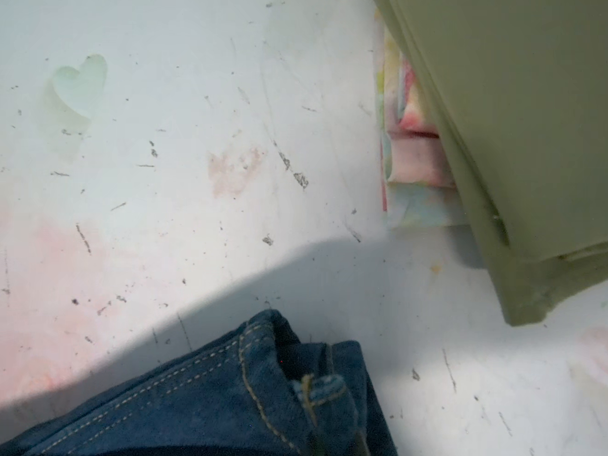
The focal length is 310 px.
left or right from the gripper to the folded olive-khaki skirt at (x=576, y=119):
right
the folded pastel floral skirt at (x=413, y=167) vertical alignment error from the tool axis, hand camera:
6.2 centimeters up
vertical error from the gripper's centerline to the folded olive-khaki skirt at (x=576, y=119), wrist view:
8.2 centimeters up
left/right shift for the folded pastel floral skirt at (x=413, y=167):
3.7 centimeters to the right
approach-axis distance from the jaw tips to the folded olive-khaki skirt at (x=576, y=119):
4.4 centimeters
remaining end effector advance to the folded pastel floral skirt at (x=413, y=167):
7.3 centimeters
